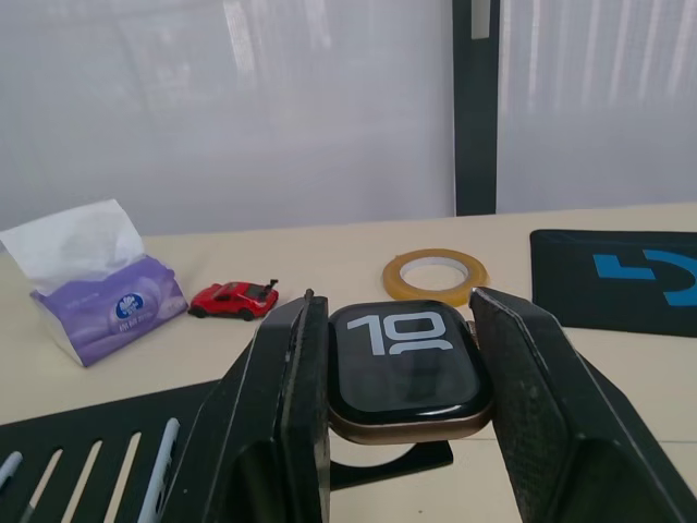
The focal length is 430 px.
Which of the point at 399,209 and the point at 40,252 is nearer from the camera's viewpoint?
the point at 40,252

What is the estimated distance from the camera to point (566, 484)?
0.062m

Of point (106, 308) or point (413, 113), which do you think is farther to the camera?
point (413, 113)

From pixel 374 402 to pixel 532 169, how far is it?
0.775 m

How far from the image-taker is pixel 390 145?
2.556ft

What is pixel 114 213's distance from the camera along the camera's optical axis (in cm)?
47.1

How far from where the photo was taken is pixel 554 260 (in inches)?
19.32

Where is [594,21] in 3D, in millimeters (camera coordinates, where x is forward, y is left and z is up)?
(652, -377, 369)

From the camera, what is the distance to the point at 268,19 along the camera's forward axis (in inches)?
27.19

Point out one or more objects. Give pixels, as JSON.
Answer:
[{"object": "stand", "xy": [88, 457]}]

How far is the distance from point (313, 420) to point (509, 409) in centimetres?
3.8

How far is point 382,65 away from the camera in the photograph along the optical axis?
0.715 meters

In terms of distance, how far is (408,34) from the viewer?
687mm

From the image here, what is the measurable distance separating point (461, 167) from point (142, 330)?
573mm

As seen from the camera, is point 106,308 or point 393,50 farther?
point 393,50

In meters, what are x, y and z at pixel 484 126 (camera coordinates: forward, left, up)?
(0.727, -0.230, 0.228)

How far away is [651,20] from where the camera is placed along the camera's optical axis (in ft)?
2.120

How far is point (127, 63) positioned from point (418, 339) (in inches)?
33.09
